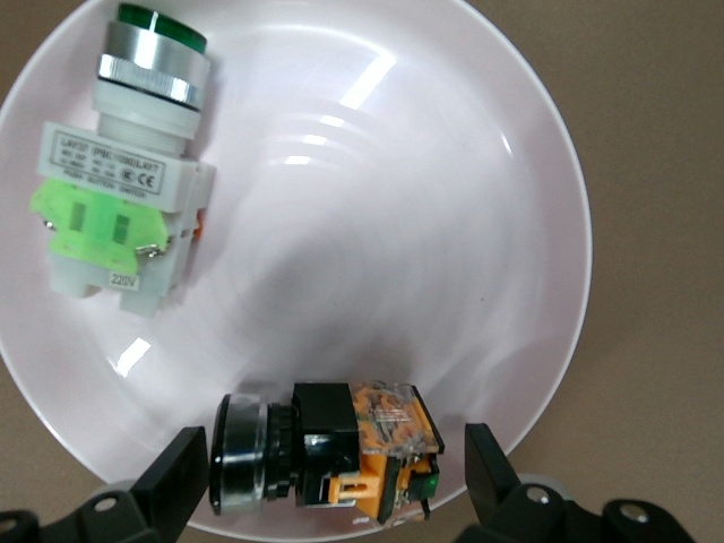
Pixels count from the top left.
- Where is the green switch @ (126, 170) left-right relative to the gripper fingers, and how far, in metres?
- left by 0.056m
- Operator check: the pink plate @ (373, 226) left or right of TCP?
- right
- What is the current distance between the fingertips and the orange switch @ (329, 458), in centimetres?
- 3.8cm
